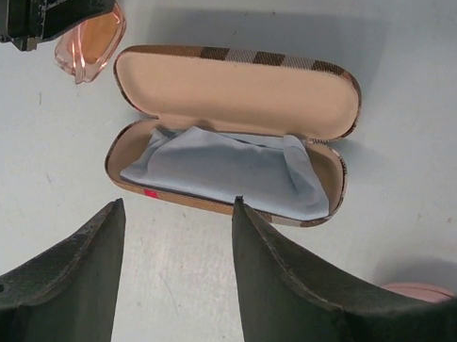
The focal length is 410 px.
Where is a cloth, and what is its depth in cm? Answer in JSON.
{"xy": [218, 167], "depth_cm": 27.2}
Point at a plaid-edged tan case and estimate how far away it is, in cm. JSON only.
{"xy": [223, 89], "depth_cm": 26.0}
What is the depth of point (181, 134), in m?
0.286
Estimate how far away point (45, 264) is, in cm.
8.8
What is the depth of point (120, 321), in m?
0.350
